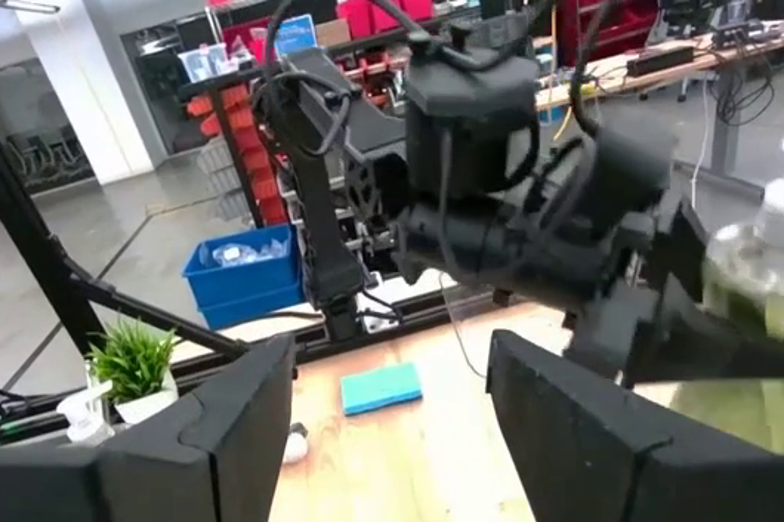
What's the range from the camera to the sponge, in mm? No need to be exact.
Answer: 631 mm.
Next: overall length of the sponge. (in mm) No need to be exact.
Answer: 104 mm.
